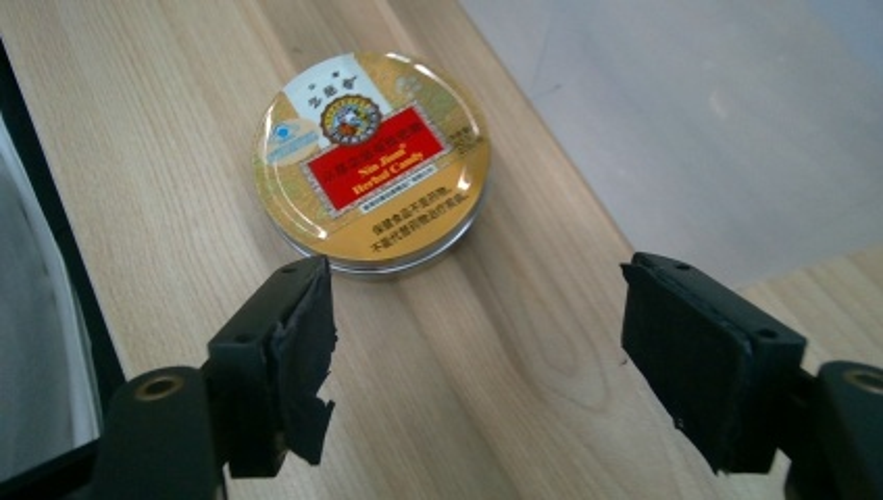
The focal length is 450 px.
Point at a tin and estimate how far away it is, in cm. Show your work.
Position in the image: (371, 146)
Edges: (255, 163), (488, 163)
Apparent span = 488 - 255 = 233 px
True span ≈ 6.7 cm
Depth = focal length · true span / apparent span = 450 · 6.7 / 233 = 12.9 cm
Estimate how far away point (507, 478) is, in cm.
12.7
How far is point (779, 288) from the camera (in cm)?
14.6
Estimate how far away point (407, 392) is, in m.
0.133
